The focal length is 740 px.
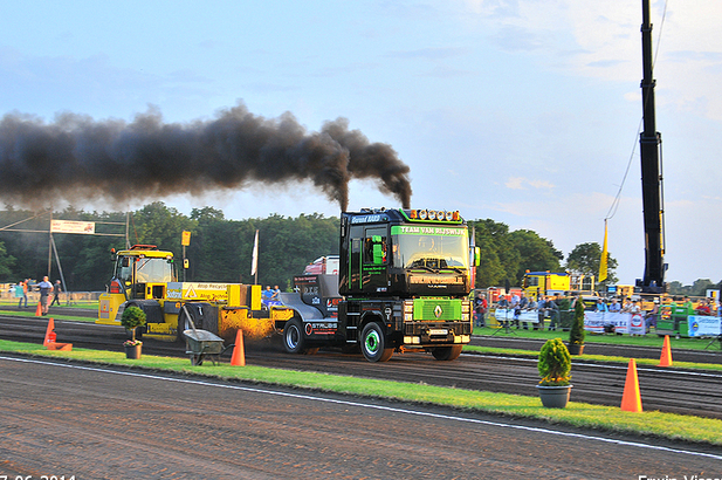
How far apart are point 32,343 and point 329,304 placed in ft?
30.7

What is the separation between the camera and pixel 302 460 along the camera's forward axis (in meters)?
7.78

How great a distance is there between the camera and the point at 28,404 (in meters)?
11.0

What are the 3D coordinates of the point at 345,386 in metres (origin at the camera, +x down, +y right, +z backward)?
(2.63, -0.27, -13.25)

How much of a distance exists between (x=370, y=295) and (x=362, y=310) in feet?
1.85

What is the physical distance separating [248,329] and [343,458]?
1494 cm

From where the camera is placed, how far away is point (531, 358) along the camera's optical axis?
2065 centimetres

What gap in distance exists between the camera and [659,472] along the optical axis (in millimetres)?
7389

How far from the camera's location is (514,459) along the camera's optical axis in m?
7.92

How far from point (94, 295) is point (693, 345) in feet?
191

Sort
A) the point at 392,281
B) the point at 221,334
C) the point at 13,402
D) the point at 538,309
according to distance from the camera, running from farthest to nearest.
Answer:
the point at 538,309
the point at 221,334
the point at 392,281
the point at 13,402

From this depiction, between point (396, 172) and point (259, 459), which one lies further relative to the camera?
point (396, 172)

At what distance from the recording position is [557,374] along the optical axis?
11066 millimetres

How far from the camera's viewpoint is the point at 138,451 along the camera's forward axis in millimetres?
8091

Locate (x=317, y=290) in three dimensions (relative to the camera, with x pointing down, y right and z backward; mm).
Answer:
(1415, -1203, -20568)

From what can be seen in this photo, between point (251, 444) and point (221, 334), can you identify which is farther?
point (221, 334)

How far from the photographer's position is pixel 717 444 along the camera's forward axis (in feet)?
28.7

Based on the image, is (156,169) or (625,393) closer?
(625,393)

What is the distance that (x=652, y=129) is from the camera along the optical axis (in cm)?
3749

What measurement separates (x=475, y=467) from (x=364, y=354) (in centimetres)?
1154

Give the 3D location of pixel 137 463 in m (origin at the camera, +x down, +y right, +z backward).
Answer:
(2.28, -2.29, -7.57)

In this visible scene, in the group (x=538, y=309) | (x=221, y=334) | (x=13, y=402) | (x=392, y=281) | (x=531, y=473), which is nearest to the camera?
(x=531, y=473)

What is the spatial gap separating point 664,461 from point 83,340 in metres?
21.2
